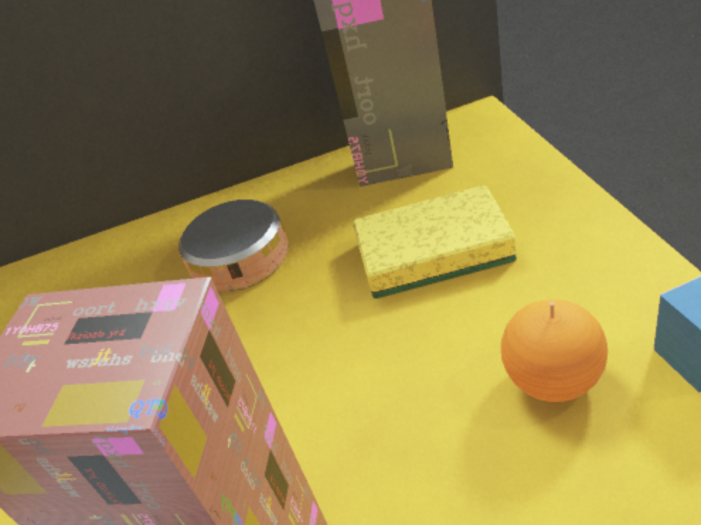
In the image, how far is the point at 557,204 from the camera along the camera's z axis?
0.535 metres

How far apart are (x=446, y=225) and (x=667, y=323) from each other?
0.575 ft

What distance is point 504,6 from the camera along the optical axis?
2.590 m

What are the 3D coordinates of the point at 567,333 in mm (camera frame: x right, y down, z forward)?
(119, 39, 364)

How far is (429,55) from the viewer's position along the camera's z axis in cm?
53.7

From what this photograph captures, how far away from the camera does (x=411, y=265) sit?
481 millimetres

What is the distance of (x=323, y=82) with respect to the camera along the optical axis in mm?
629

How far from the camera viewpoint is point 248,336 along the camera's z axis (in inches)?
19.52

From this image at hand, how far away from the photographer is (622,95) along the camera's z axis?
6.327ft

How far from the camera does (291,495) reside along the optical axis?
1.030 ft

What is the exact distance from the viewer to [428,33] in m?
0.526

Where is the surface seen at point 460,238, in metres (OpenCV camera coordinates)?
(0.081, -0.018, 0.488)

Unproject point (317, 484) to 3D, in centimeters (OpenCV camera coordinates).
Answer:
(-1.9, 12.9, 38.8)
